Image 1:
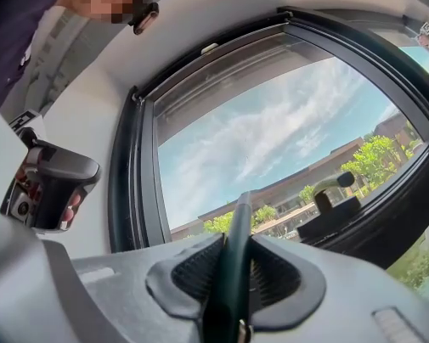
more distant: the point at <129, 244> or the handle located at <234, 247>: point at <129, 244>
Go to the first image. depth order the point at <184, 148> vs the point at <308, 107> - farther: point at <184, 148>
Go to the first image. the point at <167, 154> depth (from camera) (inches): 20.8
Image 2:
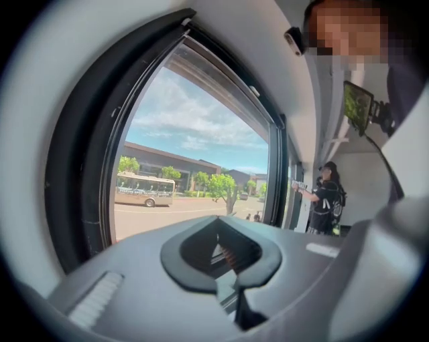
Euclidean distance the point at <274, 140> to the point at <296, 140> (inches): 24.8
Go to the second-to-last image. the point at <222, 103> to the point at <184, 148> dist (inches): 9.0
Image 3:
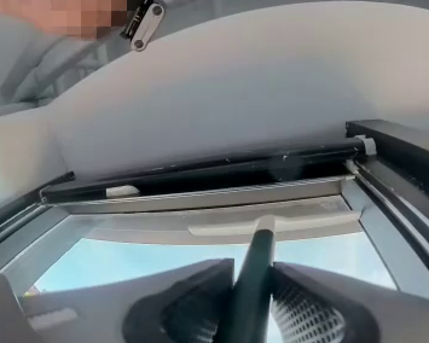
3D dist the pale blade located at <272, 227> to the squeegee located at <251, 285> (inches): 2.3
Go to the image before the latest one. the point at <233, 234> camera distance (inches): 3.1
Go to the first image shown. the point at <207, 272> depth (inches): 3.0
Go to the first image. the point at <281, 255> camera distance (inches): 2.3
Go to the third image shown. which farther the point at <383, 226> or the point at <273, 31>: point at <273, 31>
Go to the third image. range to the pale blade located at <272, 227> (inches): 5.6
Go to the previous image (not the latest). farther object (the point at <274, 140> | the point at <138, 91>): point at <274, 140>
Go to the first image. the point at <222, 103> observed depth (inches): 18.7
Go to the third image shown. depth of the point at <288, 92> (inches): 12.4
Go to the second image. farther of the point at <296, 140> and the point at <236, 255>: point at <296, 140>
